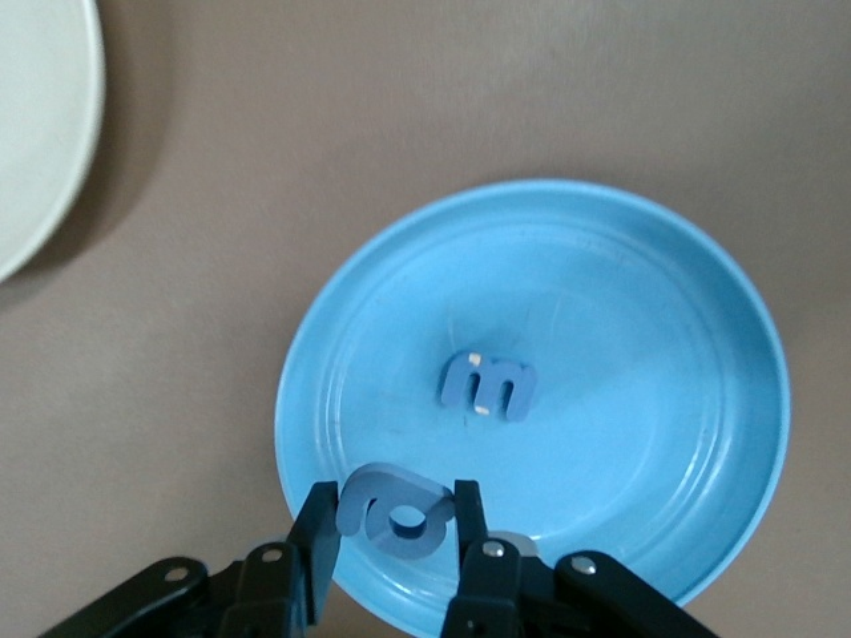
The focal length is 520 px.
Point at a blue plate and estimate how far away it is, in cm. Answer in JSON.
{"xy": [645, 452], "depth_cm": 22.1}
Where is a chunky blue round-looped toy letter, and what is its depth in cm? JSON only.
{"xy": [379, 485], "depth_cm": 14.7}
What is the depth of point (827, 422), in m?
0.227
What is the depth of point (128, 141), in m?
0.200
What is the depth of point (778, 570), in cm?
24.6
